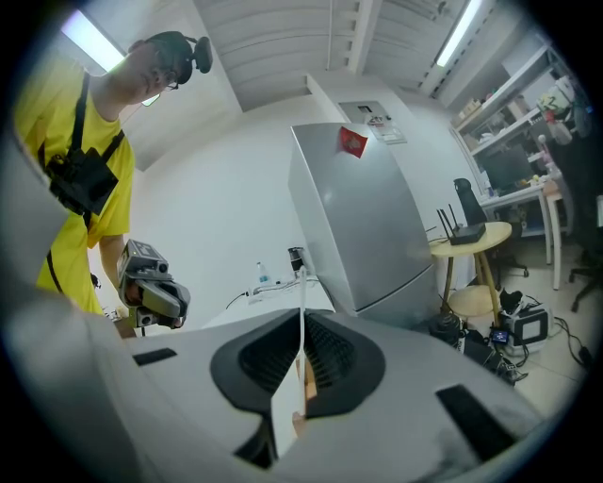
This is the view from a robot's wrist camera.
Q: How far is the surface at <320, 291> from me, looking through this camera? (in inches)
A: Roughly 24.7 inches from the viewpoint.
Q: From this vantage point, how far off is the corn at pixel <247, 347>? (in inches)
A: I can't tell, because I don't see any corn.
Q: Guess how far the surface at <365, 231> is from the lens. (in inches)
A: Roughly 20.7 inches.
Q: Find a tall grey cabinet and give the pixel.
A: <367, 218>
